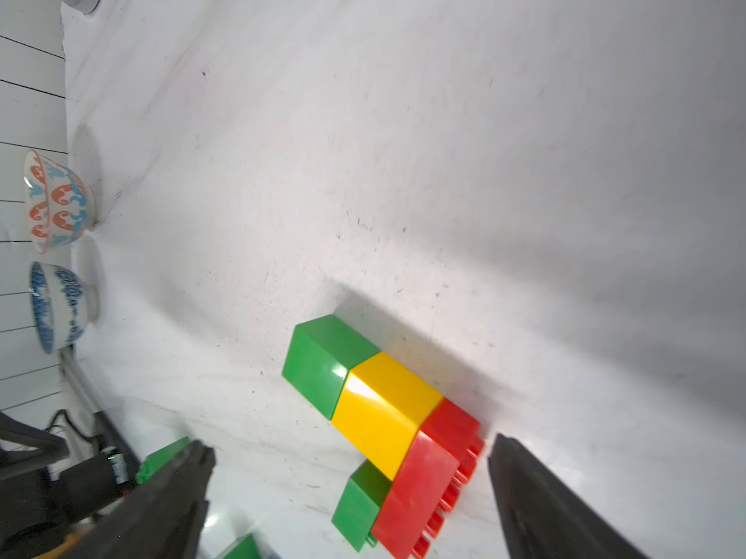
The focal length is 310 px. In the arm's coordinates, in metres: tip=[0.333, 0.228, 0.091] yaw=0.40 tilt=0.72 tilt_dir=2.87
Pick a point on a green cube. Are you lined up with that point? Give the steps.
Green cube: at (327, 350)
Spot straight below the gripper: (419, 399)
Error right in the image ≈ -0.043 m
Error up in the image ≈ 0.016 m
Image right, in the arm's axes = (cos(yaw), sin(yaw)) = (cos(0.40), sin(0.40)) = (0.921, 0.389)
Image up, in the arm's axes = (-sin(yaw), cos(yaw)) = (-0.389, 0.921)
Move = error right · image right + error up · image up = -0.043 · (0.921, 0.389) + 0.016 · (-0.389, 0.921) = (-0.046, -0.002) m
Goal = tip + move = (0.333, 0.228) + (-0.046, -0.002) = (0.287, 0.226) m
Length of the move = √((-0.046)² + (-0.002)²) = 0.046 m
Lined up (within 0.02 m)? 0.046 ≥ 0.02, so no
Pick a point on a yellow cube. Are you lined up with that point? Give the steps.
Yellow cube: at (385, 402)
Spot straight below the gripper: (419, 399)
Error right in the image ≈ -0.010 m
Error up in the image ≈ -0.001 m
Image right, in the arm's axes = (cos(yaw), sin(yaw)) = (cos(0.40), sin(0.40)) = (0.921, 0.389)
Image up, in the arm's axes = (-sin(yaw), cos(yaw)) = (-0.389, 0.921)
Move = error right · image right + error up · image up = -0.010 · (0.921, 0.389) + (-0.001) · (-0.389, 0.921) = (-0.009, -0.005) m
Goal = tip + move = (0.333, 0.228) + (-0.009, -0.005) = (0.324, 0.223) m
Length of the move = √((-0.009)² + (-0.005)²) = 0.010 m
Lined up (within 0.02 m)? 0.010 < 0.02, so yes
